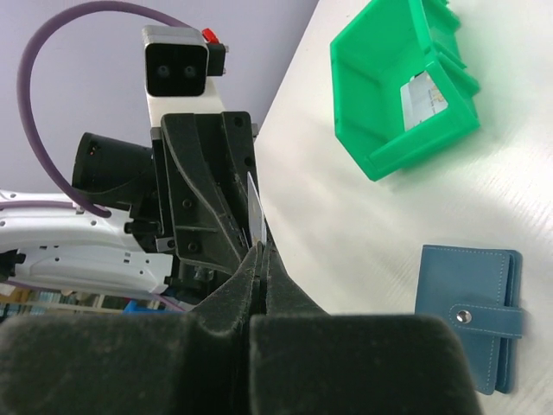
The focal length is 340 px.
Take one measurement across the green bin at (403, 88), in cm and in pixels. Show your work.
Actual span ≈ 12.9 cm
Edges: (333, 102), (463, 63)
Span in the image = √((463 − 333)² + (102 − 63)²) = 136 px
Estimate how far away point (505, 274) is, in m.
0.25
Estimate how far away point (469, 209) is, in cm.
29.9
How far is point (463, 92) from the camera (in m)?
0.30
